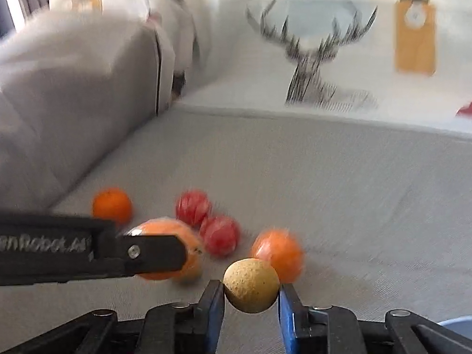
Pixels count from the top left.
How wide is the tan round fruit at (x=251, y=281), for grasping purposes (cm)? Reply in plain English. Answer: A gripper closing on the tan round fruit at (x=251, y=281) needs an opening of about 2.2 centimetres.
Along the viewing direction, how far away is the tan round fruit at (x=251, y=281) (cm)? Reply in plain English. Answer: The camera sees the tan round fruit at (x=251, y=281) at a depth of 13.9 centimetres.
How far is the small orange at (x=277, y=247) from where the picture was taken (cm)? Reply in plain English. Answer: The depth of the small orange at (x=277, y=247) is 23.8 centimetres.
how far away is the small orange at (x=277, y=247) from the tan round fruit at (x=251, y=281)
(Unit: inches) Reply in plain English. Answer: Taking depth into account, the tan round fruit at (x=251, y=281) and the small orange at (x=277, y=247) are 4.0 inches apart.
